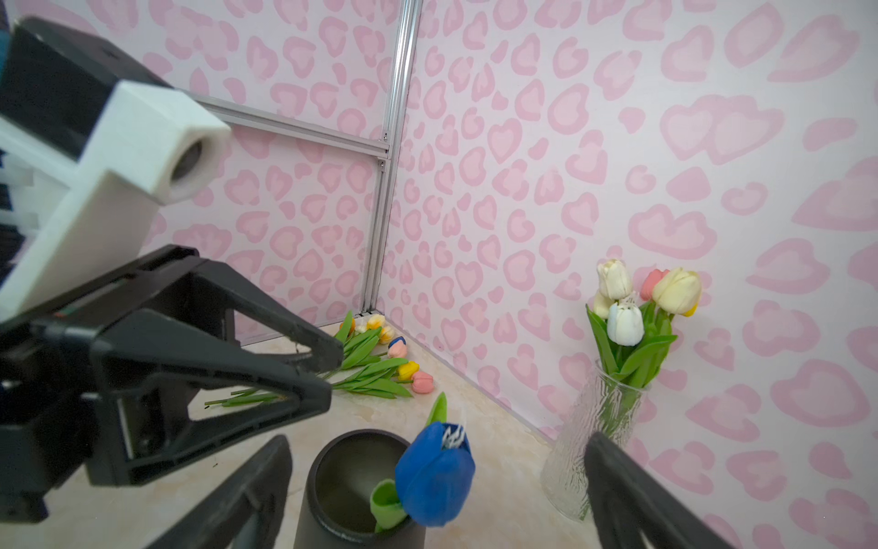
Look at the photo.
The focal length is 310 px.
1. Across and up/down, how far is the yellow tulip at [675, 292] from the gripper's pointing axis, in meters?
0.245 m right, 0.066 m down
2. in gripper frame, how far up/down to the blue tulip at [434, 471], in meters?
0.031 m down
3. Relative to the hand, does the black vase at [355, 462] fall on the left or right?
Left
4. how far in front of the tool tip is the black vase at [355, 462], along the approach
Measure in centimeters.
7.1 cm
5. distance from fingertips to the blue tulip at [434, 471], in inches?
1.3 in
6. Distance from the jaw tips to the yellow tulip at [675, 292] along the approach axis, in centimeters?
20.7 cm
